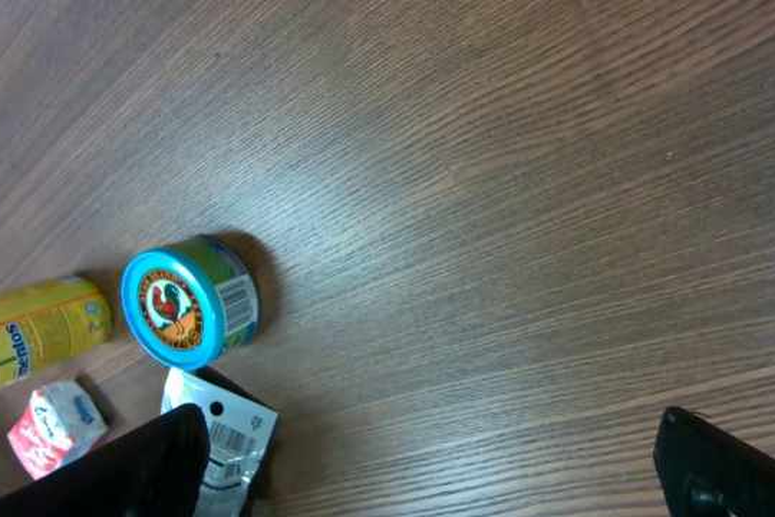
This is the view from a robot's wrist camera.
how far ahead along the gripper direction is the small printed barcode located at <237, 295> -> 15.4 cm
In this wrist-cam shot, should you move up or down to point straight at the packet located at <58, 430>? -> down
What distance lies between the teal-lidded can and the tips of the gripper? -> 20.3 cm
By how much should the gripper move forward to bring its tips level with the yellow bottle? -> 17.2 cm
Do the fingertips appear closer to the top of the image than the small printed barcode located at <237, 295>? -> no
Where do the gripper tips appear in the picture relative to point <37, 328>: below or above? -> below
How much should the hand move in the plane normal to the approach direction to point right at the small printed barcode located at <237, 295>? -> left: 10.9 cm, down: 5.5 cm
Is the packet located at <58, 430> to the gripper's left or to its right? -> left
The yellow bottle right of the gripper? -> no
